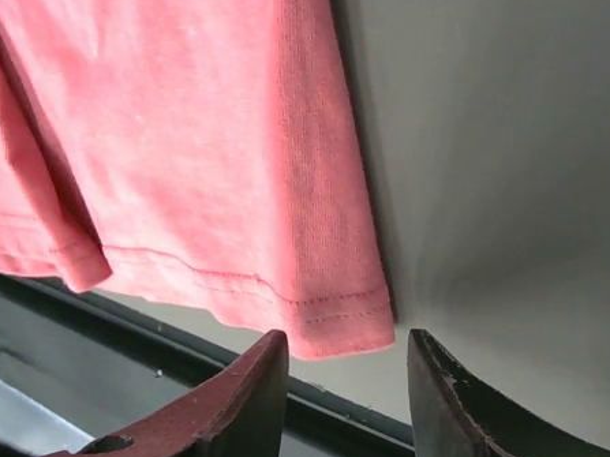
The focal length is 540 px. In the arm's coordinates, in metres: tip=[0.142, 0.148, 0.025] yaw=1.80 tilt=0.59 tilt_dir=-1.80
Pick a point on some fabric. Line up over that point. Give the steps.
Fabric: pixel (139, 127)
Spot straight below the gripper: (367, 311)
Gap right in the picture: about -0.081 m
Gap up in the picture: about 0.040 m
Picture right, in the arm's axes = (cos(yaw), sin(yaw)) = (cos(1.80), sin(1.80)) = (-0.227, 0.974)
Picture up, in the arm's axes = (-sin(yaw), cos(yaw)) = (-0.974, -0.227)
Move = gap right * picture right + gap up * picture up = -0.081 * (-0.227, 0.974) + 0.040 * (-0.974, -0.227) = (-0.021, -0.088) m
Target = tip + move = (0.142, 0.148) + (-0.021, -0.088) = (0.121, 0.060) m
Distance to move = sqrt((-0.021)^2 + (-0.088)^2) = 0.090 m
Lined up to begin with (within 0.02 m)? 0.090 >= 0.02, so no
